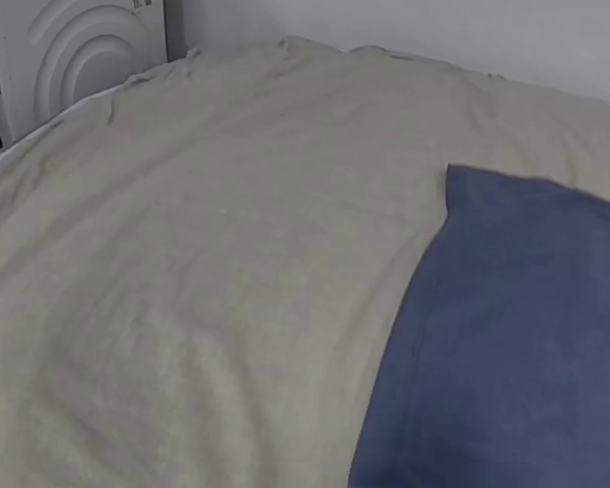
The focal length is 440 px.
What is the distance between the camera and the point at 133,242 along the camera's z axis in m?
0.366

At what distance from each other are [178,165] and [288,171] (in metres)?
0.130

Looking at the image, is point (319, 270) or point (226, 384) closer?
point (226, 384)

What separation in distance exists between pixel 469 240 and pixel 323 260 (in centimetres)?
11.2

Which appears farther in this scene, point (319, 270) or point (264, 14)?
point (264, 14)

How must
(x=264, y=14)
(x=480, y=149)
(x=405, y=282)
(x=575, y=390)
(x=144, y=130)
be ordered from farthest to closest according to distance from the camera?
(x=264, y=14) > (x=144, y=130) > (x=480, y=149) > (x=405, y=282) > (x=575, y=390)

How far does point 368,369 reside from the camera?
0.766 ft

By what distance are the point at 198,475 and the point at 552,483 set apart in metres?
0.173

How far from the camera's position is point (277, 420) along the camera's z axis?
0.213m

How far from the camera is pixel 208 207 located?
397 mm

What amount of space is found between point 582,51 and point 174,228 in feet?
3.289

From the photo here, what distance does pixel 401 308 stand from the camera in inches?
10.46

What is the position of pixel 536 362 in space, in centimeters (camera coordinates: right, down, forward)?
(13.1, 6.6, 21.9)

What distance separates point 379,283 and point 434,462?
0.136 m

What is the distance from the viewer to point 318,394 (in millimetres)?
223

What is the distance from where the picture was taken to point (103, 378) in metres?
0.252

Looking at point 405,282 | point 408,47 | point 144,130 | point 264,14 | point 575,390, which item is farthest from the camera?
point 264,14

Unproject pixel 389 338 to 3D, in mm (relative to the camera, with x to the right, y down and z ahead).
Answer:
(48, 54, 245)

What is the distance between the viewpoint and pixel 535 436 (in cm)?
18.0

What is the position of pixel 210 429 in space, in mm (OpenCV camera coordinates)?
(-53, 90, 213)

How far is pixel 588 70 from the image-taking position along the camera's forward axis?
2.893ft

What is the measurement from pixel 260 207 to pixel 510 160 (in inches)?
10.68

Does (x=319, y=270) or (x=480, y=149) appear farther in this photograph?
(x=480, y=149)
